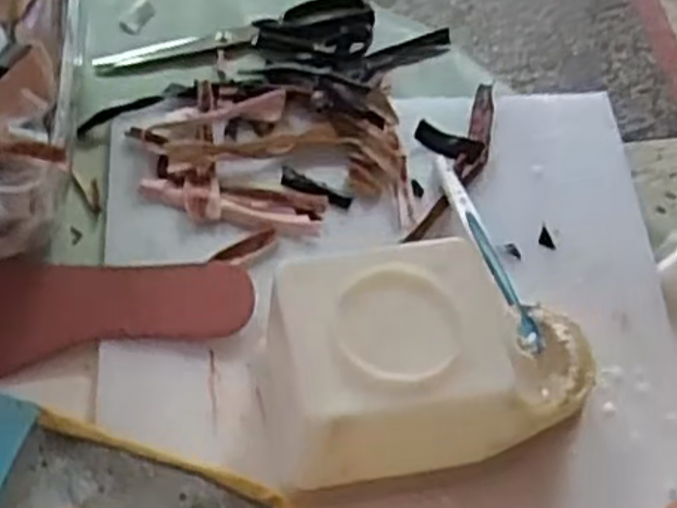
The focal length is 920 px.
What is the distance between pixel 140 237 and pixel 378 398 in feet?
0.769

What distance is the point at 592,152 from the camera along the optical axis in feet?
2.293

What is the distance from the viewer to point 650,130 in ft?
5.456

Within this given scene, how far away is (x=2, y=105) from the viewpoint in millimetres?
555

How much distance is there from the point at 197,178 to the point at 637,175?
113.0 cm

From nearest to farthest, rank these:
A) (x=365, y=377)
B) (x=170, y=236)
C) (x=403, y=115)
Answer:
(x=365, y=377) → (x=170, y=236) → (x=403, y=115)

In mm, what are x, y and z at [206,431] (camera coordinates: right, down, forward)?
(-80, 106, 538)

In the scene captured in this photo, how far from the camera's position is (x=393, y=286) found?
0.490 metres

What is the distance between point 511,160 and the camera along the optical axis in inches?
26.60

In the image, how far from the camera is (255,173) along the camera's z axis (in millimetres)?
648

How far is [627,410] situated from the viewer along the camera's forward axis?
58.4cm

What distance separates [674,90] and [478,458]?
133.4 cm

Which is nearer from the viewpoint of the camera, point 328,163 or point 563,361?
point 563,361

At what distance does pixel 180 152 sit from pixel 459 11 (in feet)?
4.183

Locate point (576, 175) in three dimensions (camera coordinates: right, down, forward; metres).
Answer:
(0.171, -0.056, 0.682)

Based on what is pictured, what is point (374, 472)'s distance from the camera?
21.05 inches

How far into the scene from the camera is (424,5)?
1777 millimetres

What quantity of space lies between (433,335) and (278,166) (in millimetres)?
221

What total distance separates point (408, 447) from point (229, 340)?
0.430ft

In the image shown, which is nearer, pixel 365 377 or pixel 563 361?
pixel 365 377

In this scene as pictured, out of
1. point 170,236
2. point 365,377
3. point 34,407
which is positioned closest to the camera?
point 365,377

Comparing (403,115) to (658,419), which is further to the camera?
(403,115)

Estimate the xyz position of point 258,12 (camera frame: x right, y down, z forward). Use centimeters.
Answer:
(-6.6, -19.2, 74.6)
